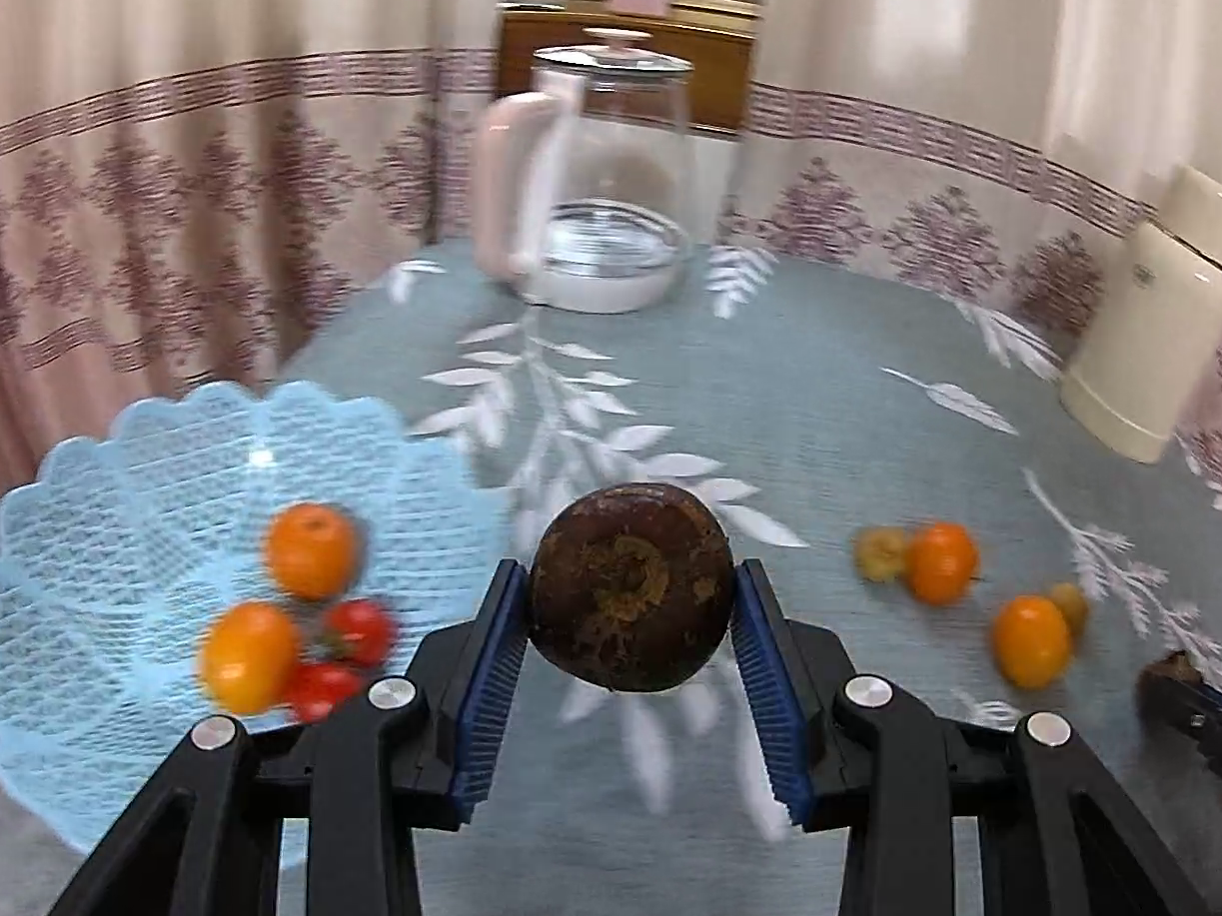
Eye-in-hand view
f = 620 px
How wide does the hand have to open to take the round brown fruit at (633,578), in inches? Tell me briefly. Somewhere near 1.5 in.
Which is the more distant of the light blue lattice basket at (134,533) and the round brown fruit at (633,578)? Tell me briefly. My answer is the light blue lattice basket.
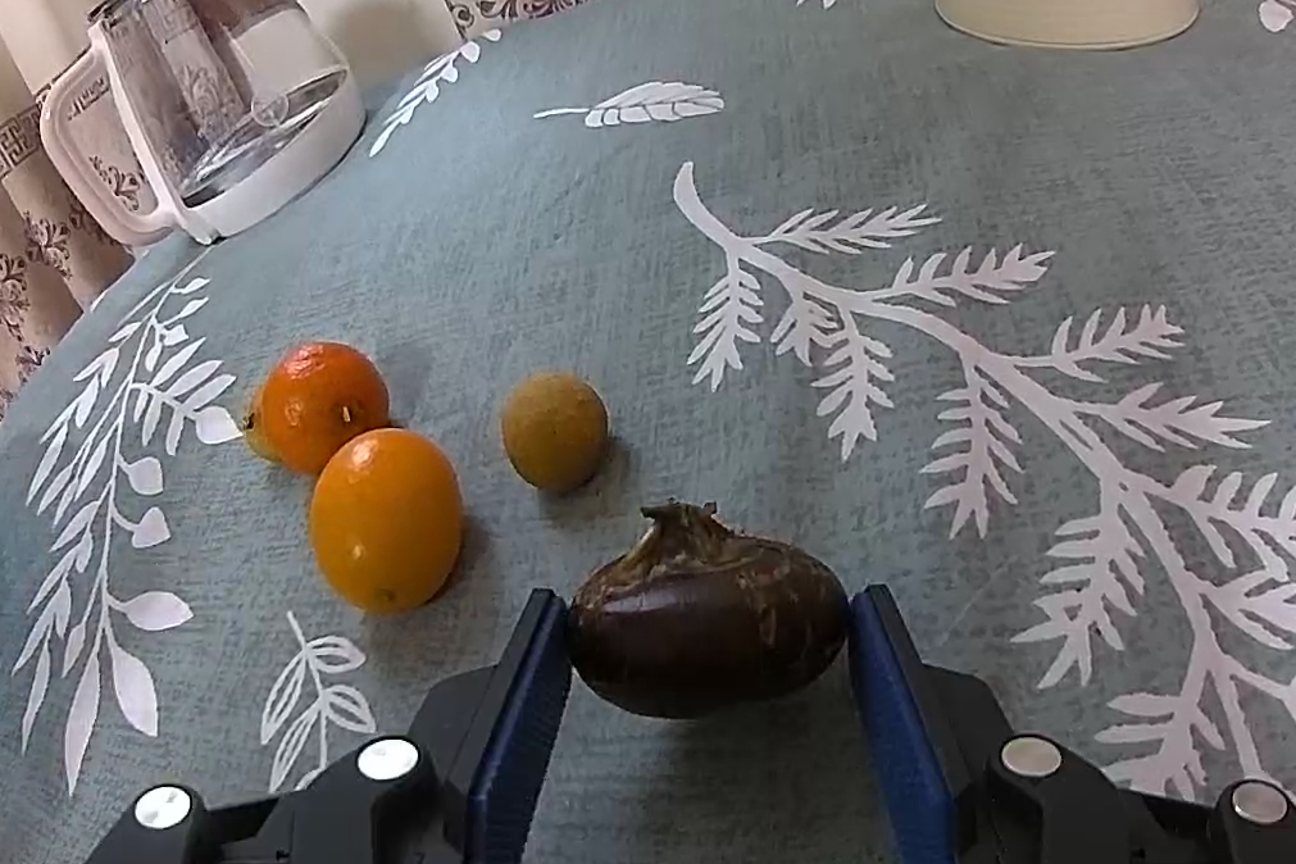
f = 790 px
How wide does the hand have to open to take the dark brown fruit at (705,615), in inches? Tell me briefly. Somewhere near 1.5 in.
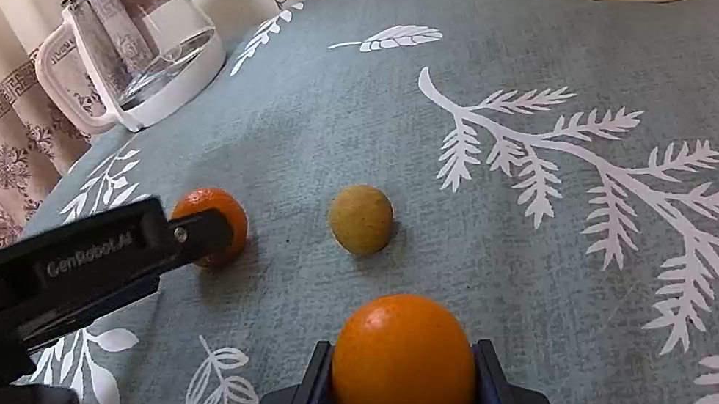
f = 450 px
How wide does the hand have to open to take the small yellow-green fruit at (361,209), in inches? Tell me briefly. Somewhere near 1.0 in.
